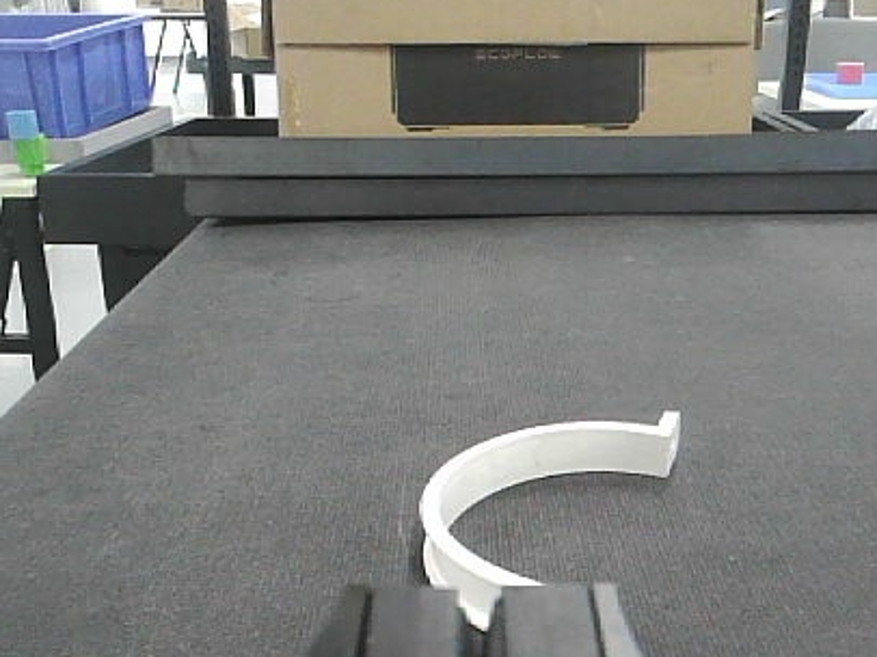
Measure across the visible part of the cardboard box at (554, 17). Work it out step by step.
Physical span ≈ 47.0 cm
Edge pixels: (264, 19), (757, 16)
Span in the image = √((757 - 264)² + (19 - 16)²) = 493 px
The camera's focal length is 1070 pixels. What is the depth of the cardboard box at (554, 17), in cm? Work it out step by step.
Depth = focal length · physical span / span in the image = 1070 · 47.0 / 493 = 102.0 cm
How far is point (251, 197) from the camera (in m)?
1.045
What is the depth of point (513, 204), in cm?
104.9
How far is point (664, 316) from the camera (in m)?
0.754
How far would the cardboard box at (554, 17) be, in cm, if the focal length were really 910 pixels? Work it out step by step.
Depth = focal length · physical span / span in the image = 910 · 47.0 / 493 = 86.8 cm
